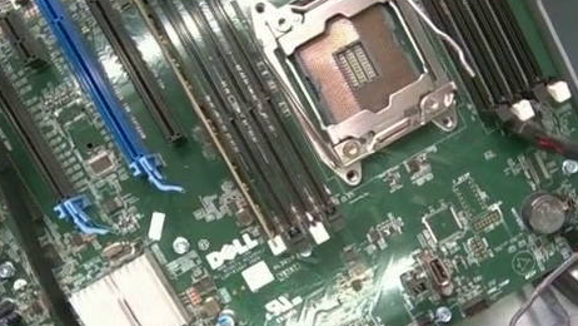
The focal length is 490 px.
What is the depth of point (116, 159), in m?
0.245
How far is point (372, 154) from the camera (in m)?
0.251
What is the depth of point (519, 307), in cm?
24.5
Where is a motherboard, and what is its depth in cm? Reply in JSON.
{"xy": [195, 131], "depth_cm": 24.5}
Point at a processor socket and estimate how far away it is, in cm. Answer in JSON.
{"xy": [357, 67], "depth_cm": 24.6}
